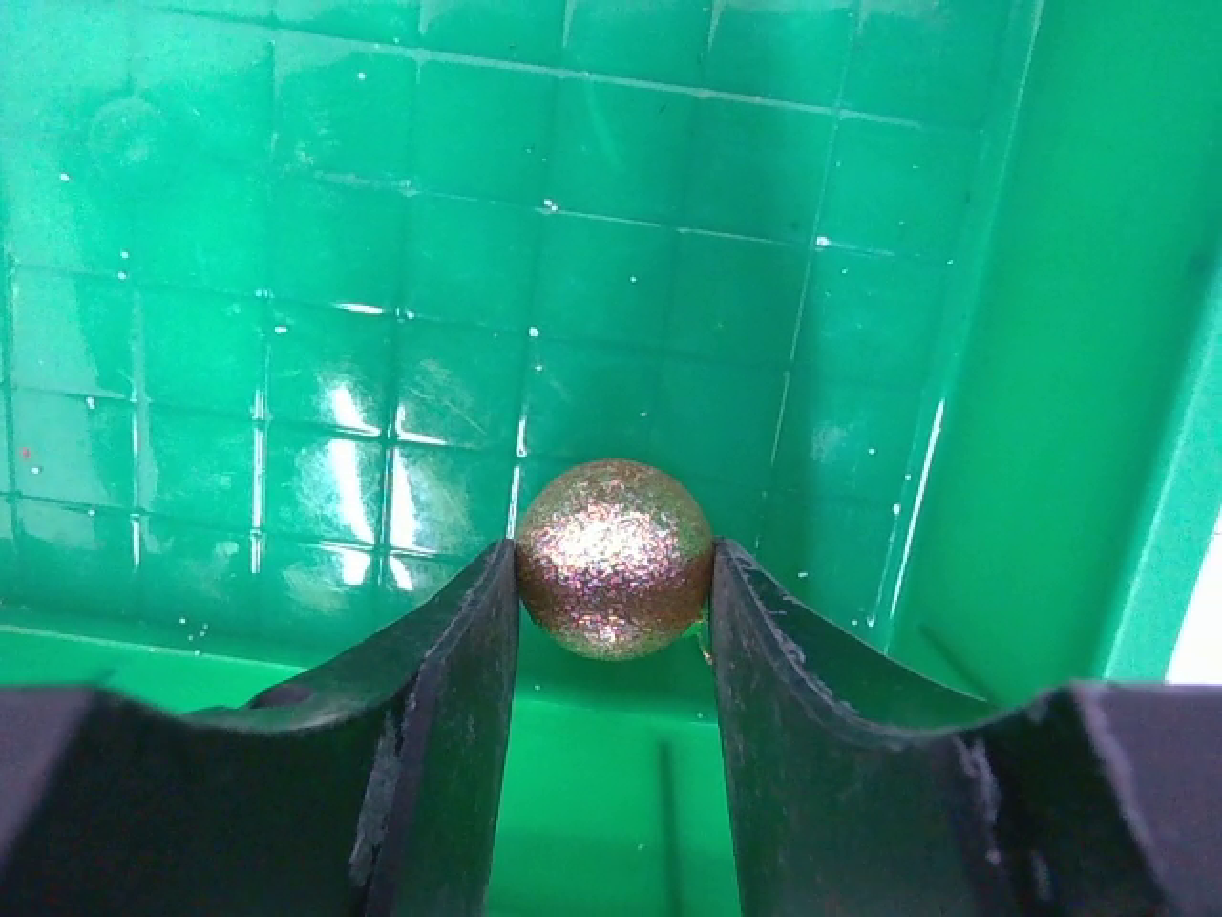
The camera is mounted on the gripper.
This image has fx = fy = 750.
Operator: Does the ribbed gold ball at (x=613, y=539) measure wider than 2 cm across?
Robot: yep
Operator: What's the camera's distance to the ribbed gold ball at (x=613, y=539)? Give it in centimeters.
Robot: roughly 12.9 cm
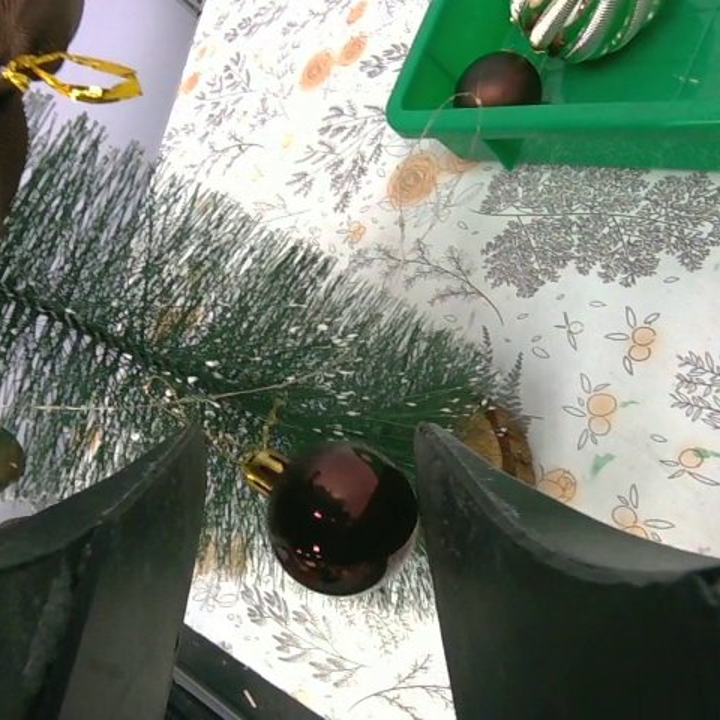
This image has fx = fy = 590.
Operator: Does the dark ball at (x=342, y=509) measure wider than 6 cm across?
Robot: nope
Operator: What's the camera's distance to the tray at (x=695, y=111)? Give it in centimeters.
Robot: roughly 21.8 cm
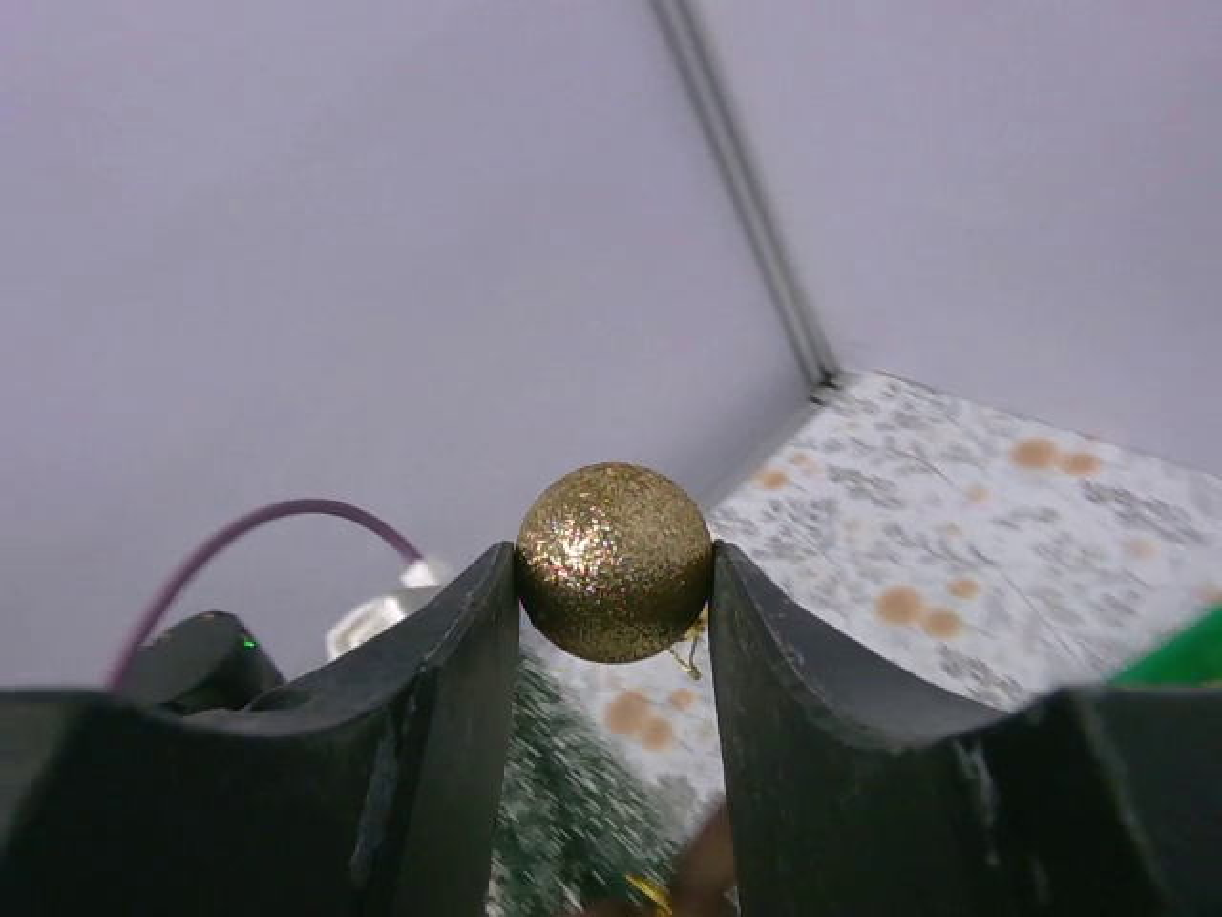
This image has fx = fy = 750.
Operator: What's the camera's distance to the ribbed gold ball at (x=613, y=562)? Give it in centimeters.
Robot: roughly 12.8 cm
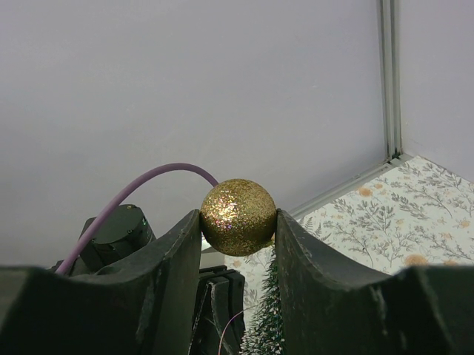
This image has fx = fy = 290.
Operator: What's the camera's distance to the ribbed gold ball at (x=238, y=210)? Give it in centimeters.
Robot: roughly 13.0 cm
